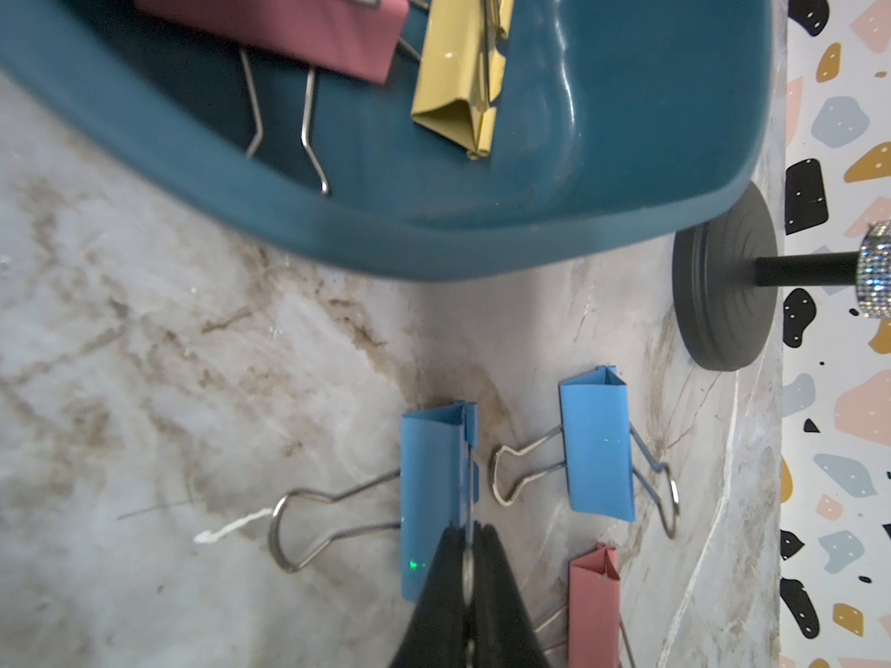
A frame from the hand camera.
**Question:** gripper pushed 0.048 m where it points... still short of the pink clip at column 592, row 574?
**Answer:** No

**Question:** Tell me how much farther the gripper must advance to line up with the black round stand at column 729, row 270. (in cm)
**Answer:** Roughly 14.0 cm.

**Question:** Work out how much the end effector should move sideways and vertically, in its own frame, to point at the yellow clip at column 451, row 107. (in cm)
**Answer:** It's 0.7 cm left and 9.3 cm up.

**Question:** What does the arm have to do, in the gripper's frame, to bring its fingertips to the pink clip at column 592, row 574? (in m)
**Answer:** Move 0.049 m right, 0.064 m down and 0.034 m forward.

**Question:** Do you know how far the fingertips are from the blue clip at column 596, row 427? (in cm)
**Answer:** Close to 7.1 cm.

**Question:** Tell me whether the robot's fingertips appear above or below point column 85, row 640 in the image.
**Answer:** The robot's fingertips appear above point column 85, row 640 in the image.

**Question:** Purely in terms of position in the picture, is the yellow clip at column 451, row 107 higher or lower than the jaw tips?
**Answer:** In the picture, the yellow clip at column 451, row 107 appears higher than the jaw tips.

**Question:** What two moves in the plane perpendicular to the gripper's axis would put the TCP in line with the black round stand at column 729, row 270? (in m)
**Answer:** Move 0.142 m right and 0.023 m up.

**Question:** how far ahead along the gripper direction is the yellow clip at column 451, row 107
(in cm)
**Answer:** 6.3 cm more.

